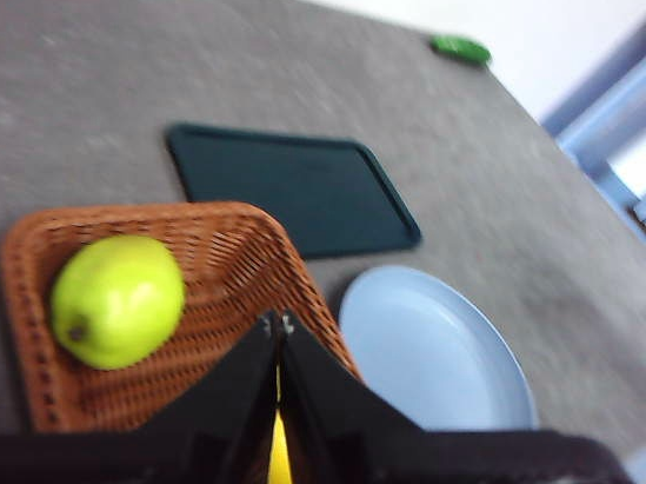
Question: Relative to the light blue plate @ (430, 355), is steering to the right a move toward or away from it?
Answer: toward

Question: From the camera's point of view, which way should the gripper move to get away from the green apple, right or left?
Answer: right

